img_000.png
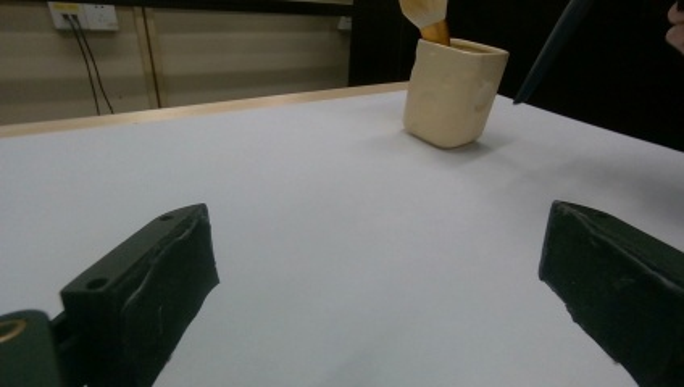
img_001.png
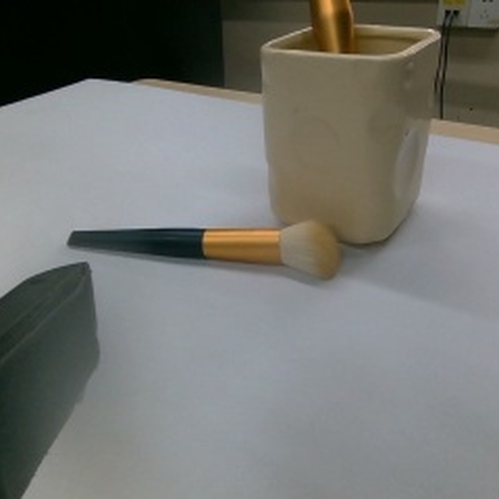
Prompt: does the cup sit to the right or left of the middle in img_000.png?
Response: Right

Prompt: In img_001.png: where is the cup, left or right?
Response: Right

